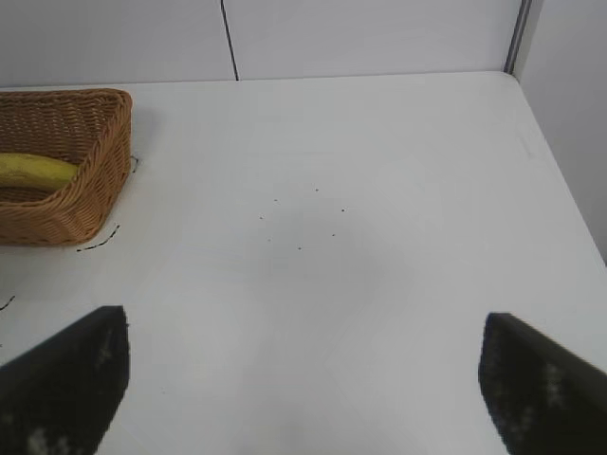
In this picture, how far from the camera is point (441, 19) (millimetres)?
647 mm
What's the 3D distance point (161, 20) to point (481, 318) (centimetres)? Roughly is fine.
54 cm
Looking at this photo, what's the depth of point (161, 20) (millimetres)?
654 mm
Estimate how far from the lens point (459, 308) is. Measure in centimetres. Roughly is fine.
42 cm
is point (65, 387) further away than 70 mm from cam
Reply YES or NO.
YES
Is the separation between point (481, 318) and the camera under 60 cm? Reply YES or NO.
YES
